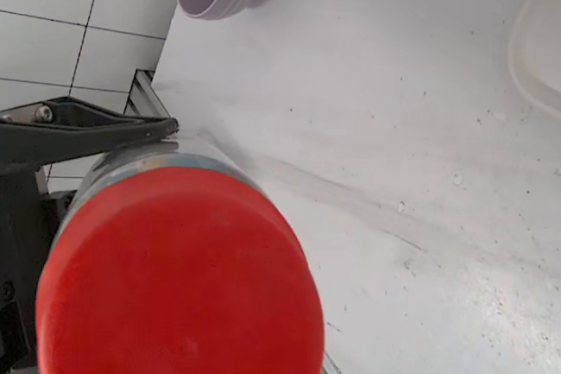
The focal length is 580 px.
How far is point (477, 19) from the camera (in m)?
0.384
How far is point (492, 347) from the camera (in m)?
0.360
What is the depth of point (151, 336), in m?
0.122
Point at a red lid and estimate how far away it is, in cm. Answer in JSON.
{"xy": [179, 303], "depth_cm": 12.3}
